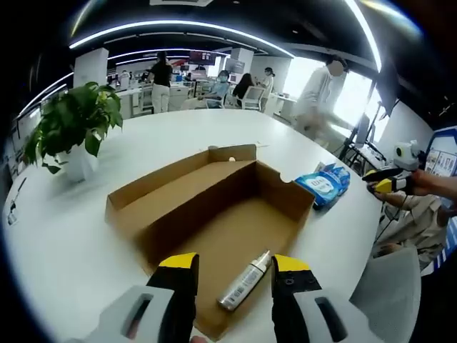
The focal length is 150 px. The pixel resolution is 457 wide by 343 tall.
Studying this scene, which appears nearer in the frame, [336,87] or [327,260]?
[327,260]

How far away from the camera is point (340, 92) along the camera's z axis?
110.42 inches

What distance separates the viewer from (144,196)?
279 mm

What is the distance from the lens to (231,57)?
401.0 cm

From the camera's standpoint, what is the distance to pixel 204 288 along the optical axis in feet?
0.626

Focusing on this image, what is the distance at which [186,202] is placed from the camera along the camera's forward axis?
0.689ft

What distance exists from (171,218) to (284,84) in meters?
5.387

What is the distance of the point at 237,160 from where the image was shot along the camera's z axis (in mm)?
365

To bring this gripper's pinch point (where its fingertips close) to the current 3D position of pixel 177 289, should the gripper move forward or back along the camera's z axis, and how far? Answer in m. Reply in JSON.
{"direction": "back", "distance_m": 0.067}

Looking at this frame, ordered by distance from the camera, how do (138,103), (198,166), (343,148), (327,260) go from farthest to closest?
(138,103)
(343,148)
(198,166)
(327,260)

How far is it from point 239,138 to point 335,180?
0.420 metres

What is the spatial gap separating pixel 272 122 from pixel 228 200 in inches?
33.55

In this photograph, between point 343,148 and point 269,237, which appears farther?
point 343,148

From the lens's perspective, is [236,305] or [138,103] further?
[138,103]

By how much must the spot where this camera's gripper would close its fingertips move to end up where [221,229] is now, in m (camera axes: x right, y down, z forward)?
(-0.023, 0.033, 0.156)

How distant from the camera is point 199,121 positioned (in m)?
0.734

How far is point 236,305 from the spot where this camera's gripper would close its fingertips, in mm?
119

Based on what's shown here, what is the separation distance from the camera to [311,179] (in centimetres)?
40.6

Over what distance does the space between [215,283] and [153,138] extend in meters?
0.557

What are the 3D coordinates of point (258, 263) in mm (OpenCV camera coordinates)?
(37, 122, 212)

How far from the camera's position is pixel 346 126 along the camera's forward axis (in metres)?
2.944

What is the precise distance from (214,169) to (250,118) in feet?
2.441

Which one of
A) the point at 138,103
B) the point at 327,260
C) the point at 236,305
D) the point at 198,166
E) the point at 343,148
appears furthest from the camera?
the point at 138,103

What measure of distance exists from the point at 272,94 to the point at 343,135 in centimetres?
255.6

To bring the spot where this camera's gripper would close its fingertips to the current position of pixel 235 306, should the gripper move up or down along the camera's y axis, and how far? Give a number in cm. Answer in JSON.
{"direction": "down", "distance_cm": 11.5}

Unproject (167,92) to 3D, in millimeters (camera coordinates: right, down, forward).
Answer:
(-1161, -1586, 2000)

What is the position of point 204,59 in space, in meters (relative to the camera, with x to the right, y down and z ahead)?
(-0.611, -2.525, 2.172)
